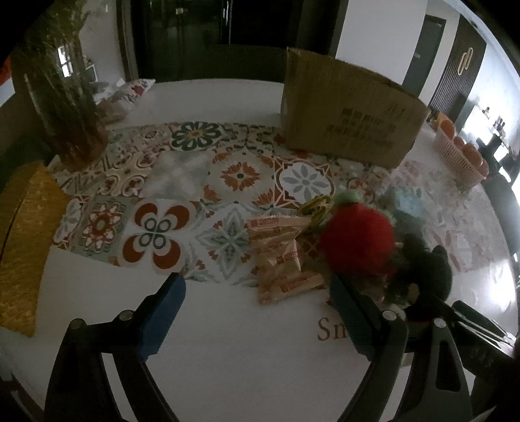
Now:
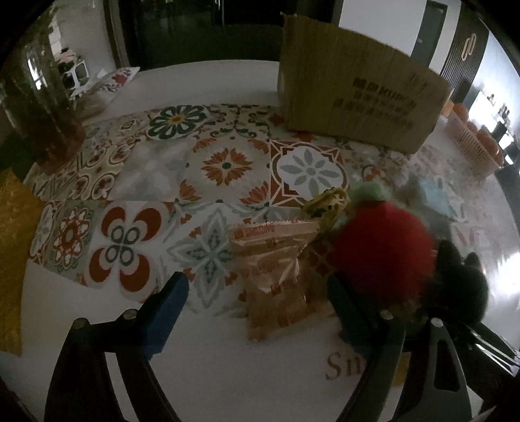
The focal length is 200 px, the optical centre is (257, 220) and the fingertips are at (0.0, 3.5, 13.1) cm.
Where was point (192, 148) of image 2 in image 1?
[211, 160]
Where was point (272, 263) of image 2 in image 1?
[277, 243]
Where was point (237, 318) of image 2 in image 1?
[249, 287]
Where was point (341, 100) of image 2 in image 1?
[332, 125]
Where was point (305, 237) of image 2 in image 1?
[300, 226]
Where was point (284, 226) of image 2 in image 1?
[285, 219]
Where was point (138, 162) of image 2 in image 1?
[165, 168]
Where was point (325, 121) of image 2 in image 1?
[319, 143]
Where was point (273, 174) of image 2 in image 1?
[276, 183]
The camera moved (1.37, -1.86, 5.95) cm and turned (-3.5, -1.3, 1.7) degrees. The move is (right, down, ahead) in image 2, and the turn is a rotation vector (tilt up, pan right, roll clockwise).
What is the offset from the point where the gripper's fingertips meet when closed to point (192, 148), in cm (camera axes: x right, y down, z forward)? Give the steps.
Same point in image 1: (211, 160)
Lens distortion: too large to triangulate
Estimated depth ≈ 22.4 cm
Right of the camera ≈ -8.0 cm
Down from the camera ≈ -8.9 cm
Offset = (right, down, depth) − fingertips = (-8.0, -8.9, 22.4) − (0.0, 3.5, 13.1) = (-8.0, -12.4, 9.3) cm
Would the fingertips close on that exact spot? no
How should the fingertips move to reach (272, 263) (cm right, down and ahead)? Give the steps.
Same point in image 1: (277, 243)
Lens distortion: small
With the camera's turn undone = (277, 243) rotated by (3.5, 1.3, -1.7) degrees = (282, 230)
Shift in y = 230 − 263 = -33 px
Pixels from centre = 230 − 220 = 10 px
Depth = (focal length × move down − pixels from centre × move ahead) ÷ shift = (200 × (-1.86) − 10 × 5.95) ÷ (-33) = (-372 − 59.5) ÷ (-33) = -431.5 ÷ (-33) = 13.1 cm
Right of the camera = (x − centre x) × depth ÷ focal length = (272 − 257) × 13.1 ÷ 200 = 1.0 cm
Down from the camera = (y − centre y) × depth ÷ focal length = (263 − 220) × 13.1 ÷ 200 = 2.8 cm
Offset = (right, down, depth) − fingertips = (1.0, 2.8, 13.1) − (0.0, 3.5, 13.1) = (1.0, -0.7, 0.0) cm
Would the fingertips close on that exact spot? yes
